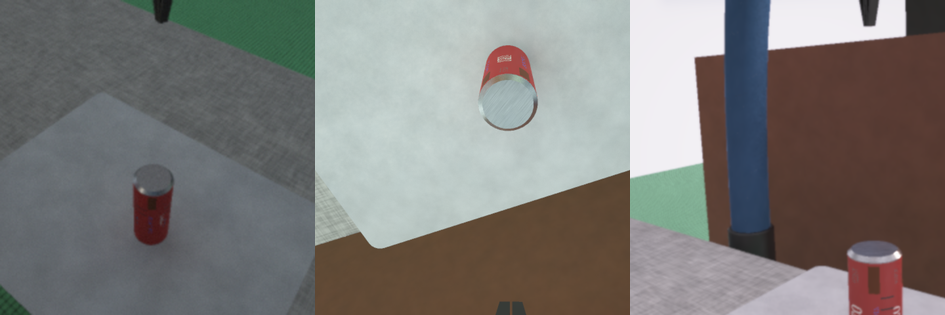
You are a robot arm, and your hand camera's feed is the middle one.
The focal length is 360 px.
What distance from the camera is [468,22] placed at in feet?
1.352

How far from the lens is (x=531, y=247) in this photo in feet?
2.956

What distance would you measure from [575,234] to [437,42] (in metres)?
0.627

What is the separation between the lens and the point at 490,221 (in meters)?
1.068

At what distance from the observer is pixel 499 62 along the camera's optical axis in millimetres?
348

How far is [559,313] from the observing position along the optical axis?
0.704 m

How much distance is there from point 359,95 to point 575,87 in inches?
10.62

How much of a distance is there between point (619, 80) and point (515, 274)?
1.855 feet

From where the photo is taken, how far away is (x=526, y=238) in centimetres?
93.5

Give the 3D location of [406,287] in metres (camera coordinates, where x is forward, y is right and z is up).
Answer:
(0.968, -0.172, -0.343)

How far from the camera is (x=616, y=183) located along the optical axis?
3.203 ft

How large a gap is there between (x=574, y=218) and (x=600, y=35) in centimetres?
61.4

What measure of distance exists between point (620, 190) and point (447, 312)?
1.775 ft

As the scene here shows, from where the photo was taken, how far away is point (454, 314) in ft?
2.691

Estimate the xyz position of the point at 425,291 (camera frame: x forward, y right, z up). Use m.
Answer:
(0.926, -0.117, -0.338)

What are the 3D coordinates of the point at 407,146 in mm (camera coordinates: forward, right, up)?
(494, -87, 15)

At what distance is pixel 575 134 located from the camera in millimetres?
464
